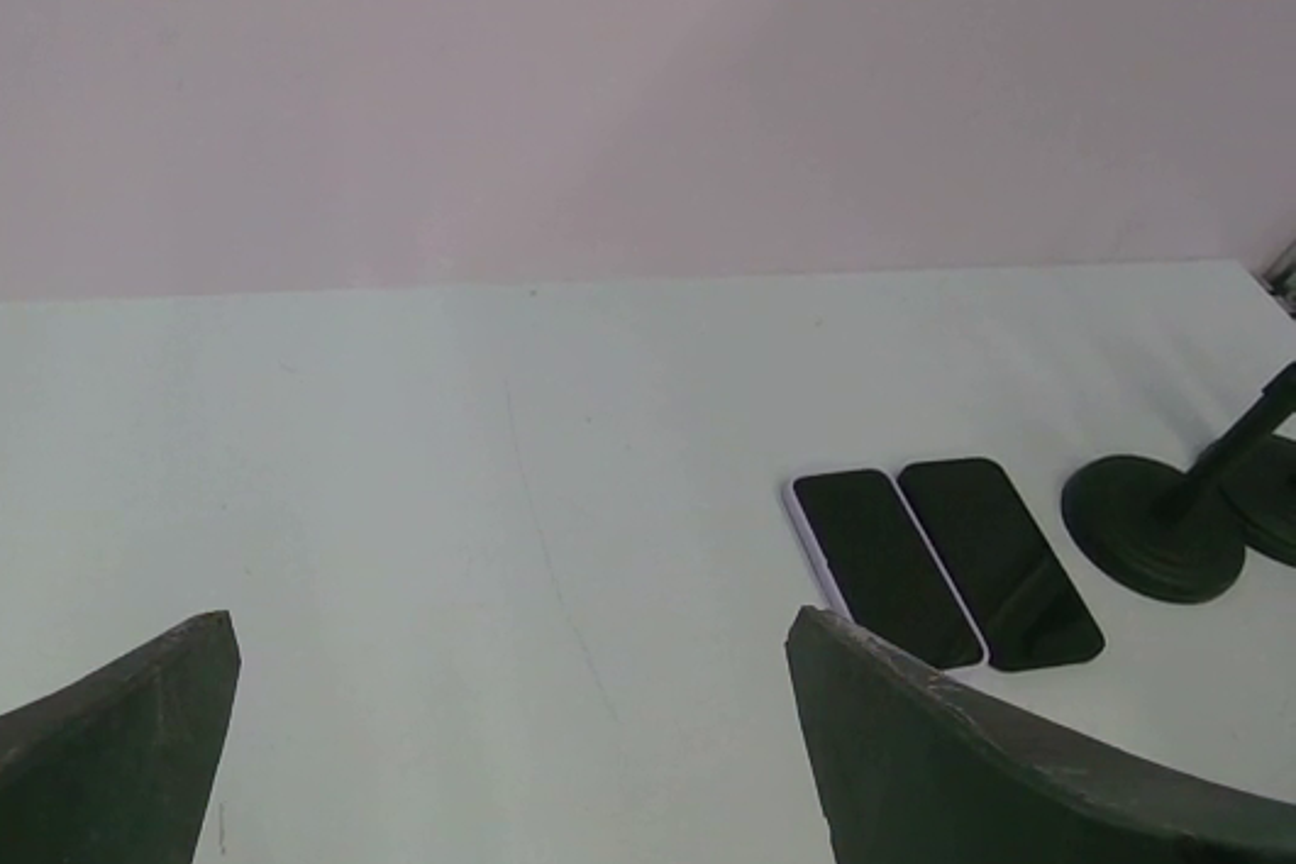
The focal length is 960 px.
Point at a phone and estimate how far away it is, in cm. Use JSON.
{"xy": [1033, 618], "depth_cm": 56.5}
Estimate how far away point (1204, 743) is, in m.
0.536
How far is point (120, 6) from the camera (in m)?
0.520
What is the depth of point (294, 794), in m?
0.472
